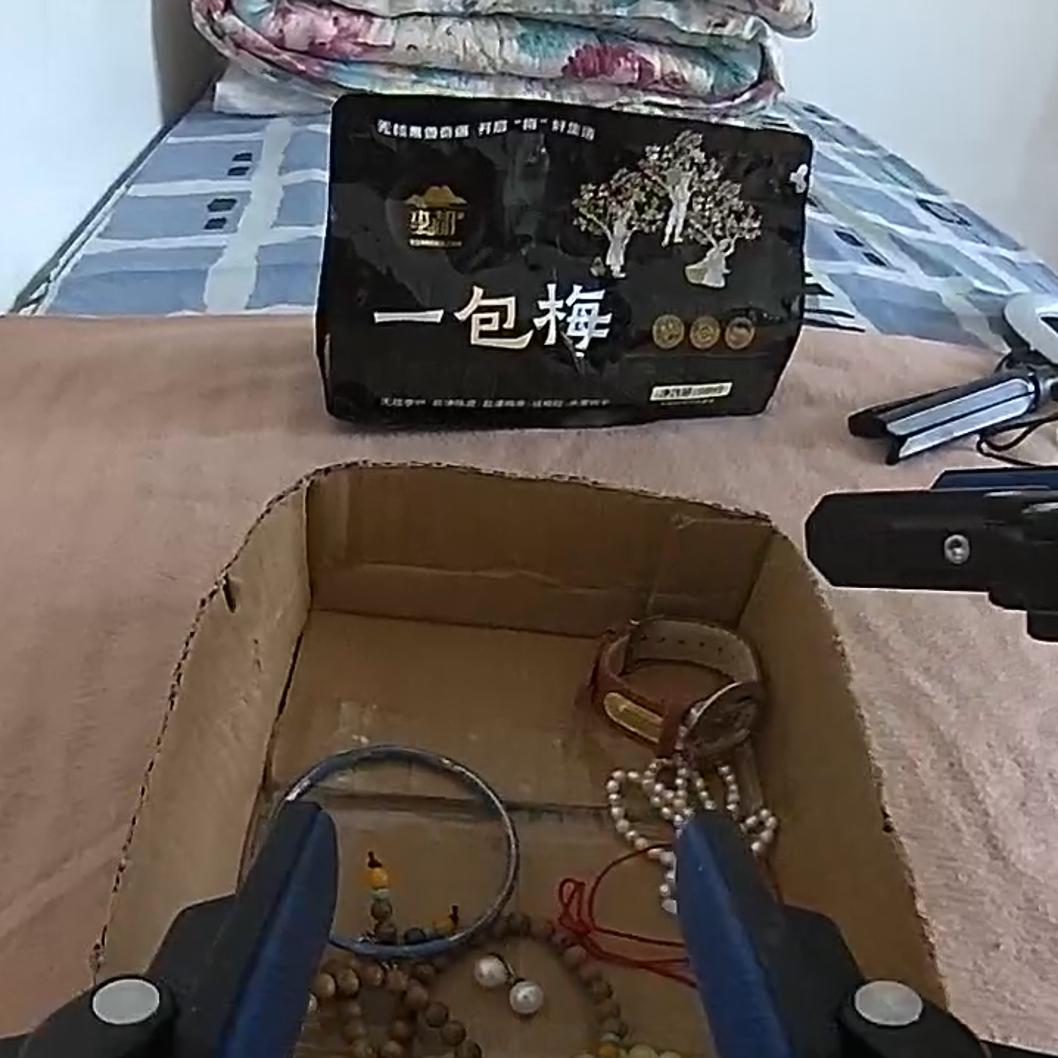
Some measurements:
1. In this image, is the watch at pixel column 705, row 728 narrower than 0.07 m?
yes
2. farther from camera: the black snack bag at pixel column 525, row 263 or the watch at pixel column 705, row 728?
black snack bag
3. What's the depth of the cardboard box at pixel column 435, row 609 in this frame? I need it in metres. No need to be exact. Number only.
0.32
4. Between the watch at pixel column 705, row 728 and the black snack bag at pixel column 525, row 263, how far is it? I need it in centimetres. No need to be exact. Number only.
22
